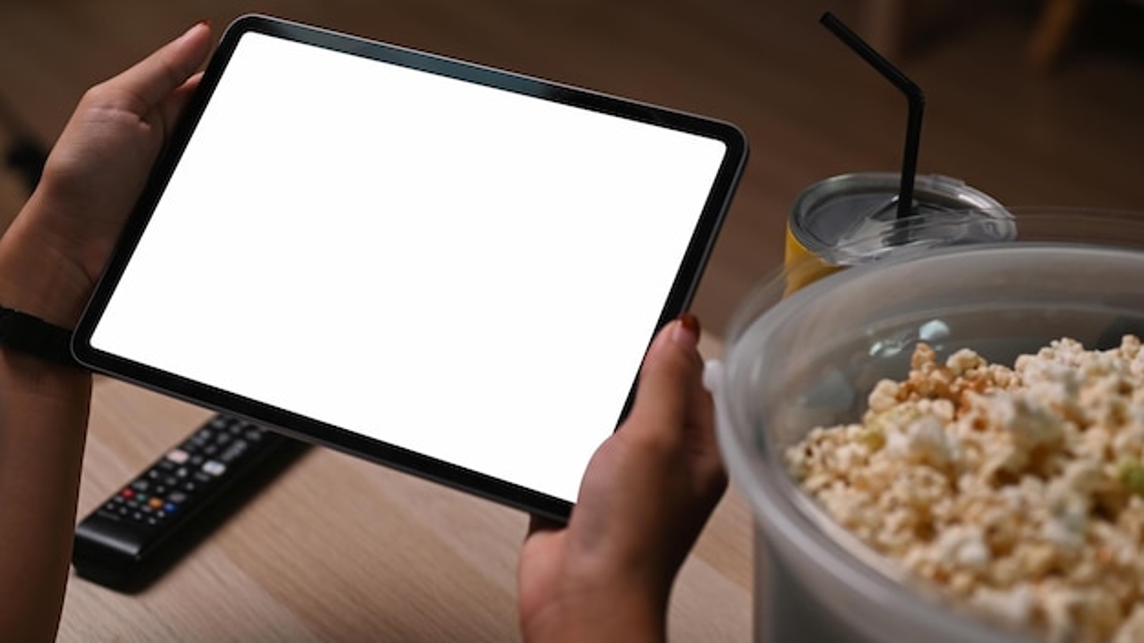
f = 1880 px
So how far away from us is the tablet located at 413,258 in this picture (mm)? Digits only.
Answer: 857
distance camera the black drinking straw located at 910,99
I need it in mm. Digits only.
Answer: 817
What's the camera depth reading for the remote control located at 178,501 (mm)? Digits only.
Answer: 938
Please compute the straight-line distance between the black drinking straw located at 910,99 and the tablet located at 413,258. I need it in mm. Digits only.
Answer: 233
How far is the surface at 898,315 from me, looking through this camera (mm)? Digits only.
Answer: 763
What's the camera depth reading for the surface at 819,357 (mm)? Digits only.
Answer: 747
Check which of the surface at 8,382 and the surface at 1051,501 is farther from the camera.
Answer: surface at 8,382
Find the distance between the surface at 8,382 and the remote control located at 178,501. I need it in mm. Digits only.
Answer: 101
